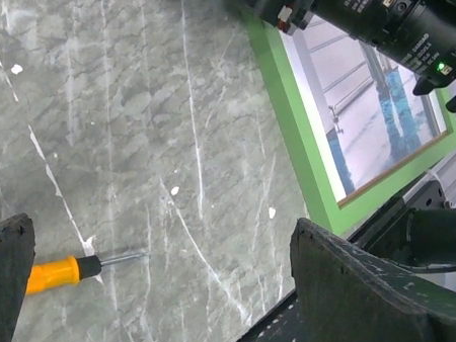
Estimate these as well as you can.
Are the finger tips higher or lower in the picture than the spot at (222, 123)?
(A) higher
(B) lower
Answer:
B
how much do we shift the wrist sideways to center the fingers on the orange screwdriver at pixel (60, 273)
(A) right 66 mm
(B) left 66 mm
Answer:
B
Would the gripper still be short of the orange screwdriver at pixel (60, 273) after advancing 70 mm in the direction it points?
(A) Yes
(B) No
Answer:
B
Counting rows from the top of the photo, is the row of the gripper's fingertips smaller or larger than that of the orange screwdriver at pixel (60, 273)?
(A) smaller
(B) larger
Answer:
A
